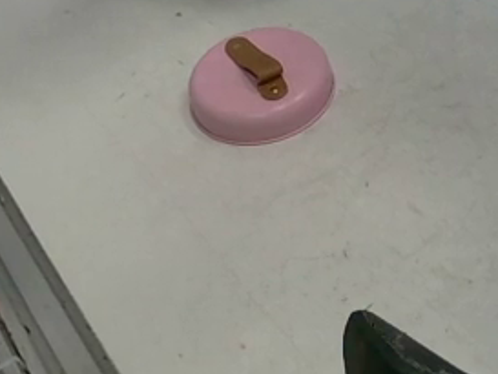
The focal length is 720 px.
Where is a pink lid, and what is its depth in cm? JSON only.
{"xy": [241, 106], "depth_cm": 50.9}
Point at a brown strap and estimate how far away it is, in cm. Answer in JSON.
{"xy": [245, 53], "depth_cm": 53.6}
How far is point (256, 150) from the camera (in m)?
0.514
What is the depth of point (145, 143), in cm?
54.6
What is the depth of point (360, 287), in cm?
42.6
